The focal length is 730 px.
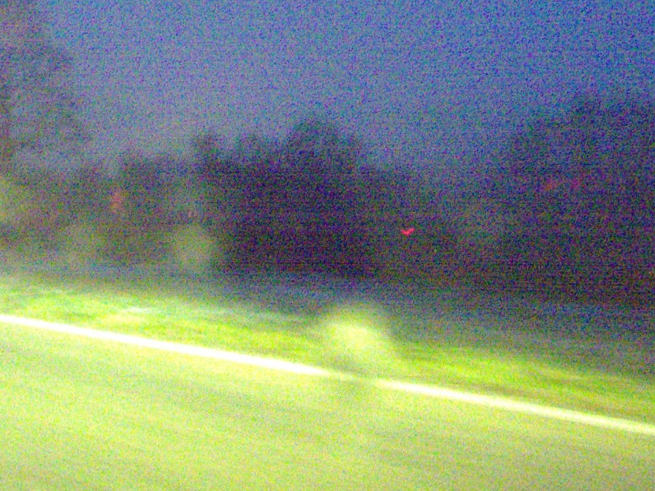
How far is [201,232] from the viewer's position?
2884cm

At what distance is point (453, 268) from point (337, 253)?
507cm

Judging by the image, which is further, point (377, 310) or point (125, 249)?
point (125, 249)

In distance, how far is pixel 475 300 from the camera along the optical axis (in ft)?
55.8

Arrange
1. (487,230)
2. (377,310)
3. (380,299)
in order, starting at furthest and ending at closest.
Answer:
(487,230)
(380,299)
(377,310)

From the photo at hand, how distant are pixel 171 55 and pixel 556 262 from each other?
21.3 m

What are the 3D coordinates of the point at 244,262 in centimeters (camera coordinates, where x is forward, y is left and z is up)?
(2607, 301, -58)

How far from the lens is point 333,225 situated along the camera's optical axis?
27.2 meters

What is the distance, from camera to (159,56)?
2.25 metres

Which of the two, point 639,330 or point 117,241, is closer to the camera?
point 639,330

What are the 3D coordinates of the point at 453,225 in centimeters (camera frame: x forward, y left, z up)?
(2112, -347, 59)

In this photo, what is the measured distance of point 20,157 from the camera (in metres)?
45.8

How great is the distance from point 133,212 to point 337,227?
15.6 meters

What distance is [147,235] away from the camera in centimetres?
3028

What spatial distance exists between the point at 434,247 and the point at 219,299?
916 cm

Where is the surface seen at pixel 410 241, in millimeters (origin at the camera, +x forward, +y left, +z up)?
(24389, -2653, 149)

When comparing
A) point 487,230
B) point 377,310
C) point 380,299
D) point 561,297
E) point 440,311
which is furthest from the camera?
point 487,230

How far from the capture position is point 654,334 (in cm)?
1128

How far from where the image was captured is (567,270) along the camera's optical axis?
22.3 metres

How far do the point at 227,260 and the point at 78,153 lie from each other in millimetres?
29326

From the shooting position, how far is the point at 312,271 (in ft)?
82.6

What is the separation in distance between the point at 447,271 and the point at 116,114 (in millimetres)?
18932

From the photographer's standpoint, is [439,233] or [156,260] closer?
[439,233]
